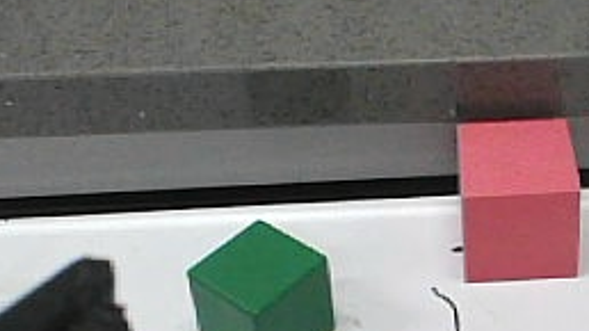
### How wide must the gripper open to fit around the pink cube located at [519, 170]? No need to be exact.
6 cm

### depth of the pink cube located at [519, 170]
No need to be exact.
56 cm

### Work out how long the pink cube located at [519, 170] is. No need to be exact.
8 cm

